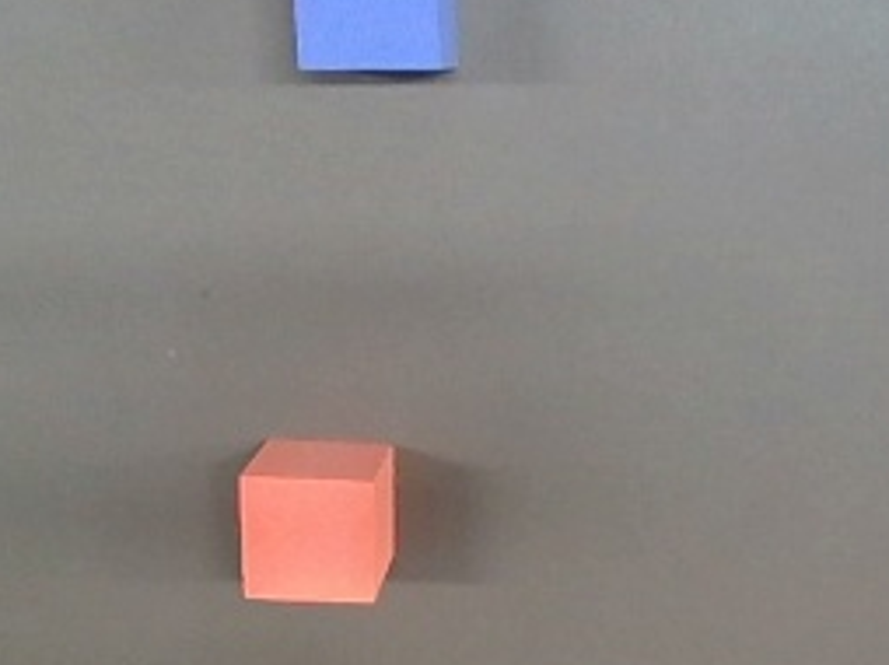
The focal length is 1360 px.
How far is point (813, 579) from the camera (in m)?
0.689
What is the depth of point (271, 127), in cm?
63.3
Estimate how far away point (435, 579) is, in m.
0.694
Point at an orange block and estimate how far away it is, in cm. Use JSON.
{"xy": [313, 495], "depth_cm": 62.1}
